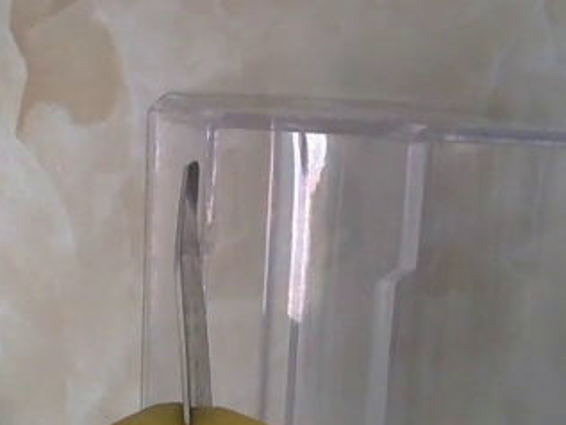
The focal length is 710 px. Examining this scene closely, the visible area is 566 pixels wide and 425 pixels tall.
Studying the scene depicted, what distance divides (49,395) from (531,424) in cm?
12.4

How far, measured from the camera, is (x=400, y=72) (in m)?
0.171

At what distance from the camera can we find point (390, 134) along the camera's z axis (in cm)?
17.3

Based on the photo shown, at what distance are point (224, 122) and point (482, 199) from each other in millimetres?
65

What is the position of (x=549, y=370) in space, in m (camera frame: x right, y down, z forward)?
(0.065, 0.039, 0.186)

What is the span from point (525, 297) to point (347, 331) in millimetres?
44

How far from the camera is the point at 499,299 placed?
0.182m

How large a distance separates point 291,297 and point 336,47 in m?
0.062

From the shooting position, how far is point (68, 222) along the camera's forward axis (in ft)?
0.571

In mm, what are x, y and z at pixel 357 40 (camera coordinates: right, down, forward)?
(17, -41, 169)

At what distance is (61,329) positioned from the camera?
0.179 m

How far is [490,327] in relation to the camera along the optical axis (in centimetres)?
18.4

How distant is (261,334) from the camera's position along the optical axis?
18.1 centimetres

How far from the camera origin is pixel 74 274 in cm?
17.7

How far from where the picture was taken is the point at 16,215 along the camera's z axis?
0.173 m

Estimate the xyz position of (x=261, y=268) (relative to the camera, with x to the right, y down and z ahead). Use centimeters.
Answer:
(-0.6, 1.4, 17.8)

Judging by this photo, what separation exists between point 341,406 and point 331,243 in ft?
0.141

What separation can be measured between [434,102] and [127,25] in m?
0.076
